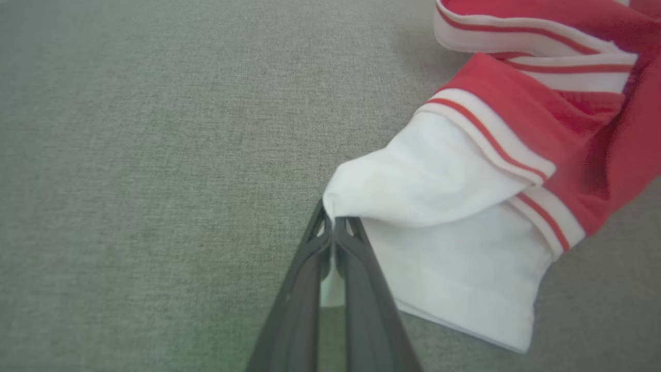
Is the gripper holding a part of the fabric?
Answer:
Yes, it is.
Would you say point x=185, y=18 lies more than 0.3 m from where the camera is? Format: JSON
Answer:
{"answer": false}
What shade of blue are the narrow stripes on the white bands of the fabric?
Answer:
The narrow stripes on the white bands are red, not blue.
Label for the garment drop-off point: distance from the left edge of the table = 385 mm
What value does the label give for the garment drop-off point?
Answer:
The label gives a value of 385 mm from the left edge of the table.
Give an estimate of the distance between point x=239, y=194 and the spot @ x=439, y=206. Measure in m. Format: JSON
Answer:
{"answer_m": 0.086}
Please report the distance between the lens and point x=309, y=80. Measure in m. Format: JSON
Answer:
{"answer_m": 0.154}
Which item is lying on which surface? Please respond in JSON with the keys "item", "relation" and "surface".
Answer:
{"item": "red and white fabric", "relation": "on", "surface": "grey textured surface"}
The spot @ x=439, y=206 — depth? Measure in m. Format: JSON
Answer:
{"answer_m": 0.099}
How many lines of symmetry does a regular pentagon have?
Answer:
A regular pentagon has five lines of symmetry.
